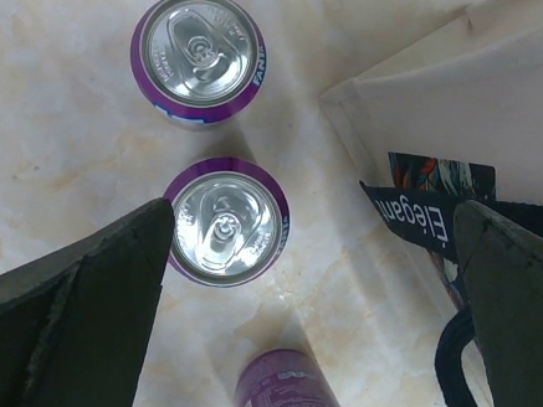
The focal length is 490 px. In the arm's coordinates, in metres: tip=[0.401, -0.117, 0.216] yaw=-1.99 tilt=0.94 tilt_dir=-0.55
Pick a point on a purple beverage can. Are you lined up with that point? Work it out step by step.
Purple beverage can: pixel (286, 405)
Spot straight below the gripper: (285, 201)
Gap right in the picture ≈ 0.004 m
Gap up in the picture ≈ -0.113 m
Picture right, in the arm's axes = (cos(yaw), sin(yaw)) = (cos(-1.99), sin(-1.99)) = (-0.407, -0.913)
Picture up, in the arm's axes = (-sin(yaw), cos(yaw)) = (0.913, -0.407)
Move = gap right · picture right + gap up · picture up = 0.004 · (-0.407, -0.913) + (-0.113) · (0.913, -0.407) = (-0.105, 0.042) m
Target = tip + move = (0.401, -0.117) + (-0.105, 0.042) = (0.296, -0.075) m
Distance to move = √((-0.105)² + 0.042²) = 0.113 m
Lined up (within 0.02 m)? 0.113 ≥ 0.02, so no
